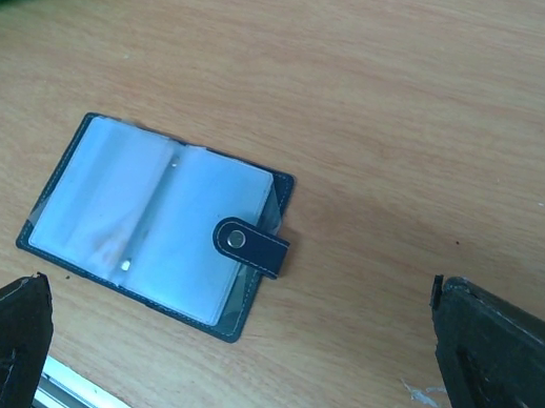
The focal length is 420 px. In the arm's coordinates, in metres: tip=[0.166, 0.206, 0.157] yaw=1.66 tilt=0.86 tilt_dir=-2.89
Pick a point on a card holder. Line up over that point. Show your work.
Card holder: at (167, 220)
Where the gripper would land: (289, 315)
Gap right in the image ≈ -0.071 m
Gap up in the image ≈ 0.055 m
Image right, in the arm's axes = (cos(yaw), sin(yaw)) = (cos(1.66), sin(1.66)) = (-0.089, 0.996)
Image up, in the arm's axes = (-sin(yaw), cos(yaw)) = (-0.996, -0.089)
Move = gap right * image right + gap up * image up = -0.071 * (-0.089, 0.996) + 0.055 * (-0.996, -0.089) = (-0.048, -0.076) m
Goal = tip + move = (0.166, 0.206) + (-0.048, -0.076) = (0.118, 0.130) m
Length of the move = sqrt((-0.048)^2 + (-0.076)^2) = 0.090 m
Lined up to begin with (within 0.02 m)? 0.090 >= 0.02, so no
